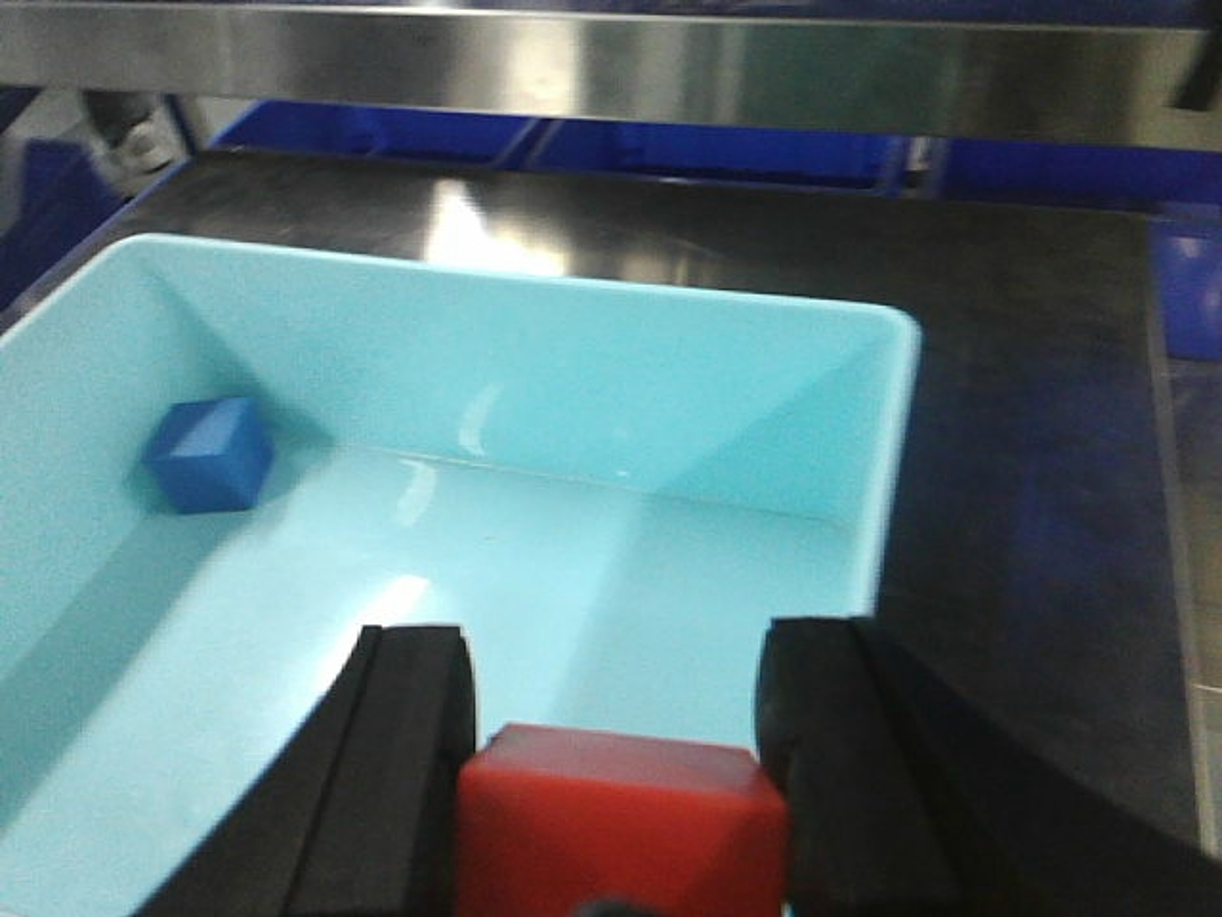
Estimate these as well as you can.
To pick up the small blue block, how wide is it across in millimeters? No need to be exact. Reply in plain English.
Somewhere near 52 millimeters.
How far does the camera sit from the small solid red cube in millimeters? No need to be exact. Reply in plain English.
Somewhere near 94 millimeters.
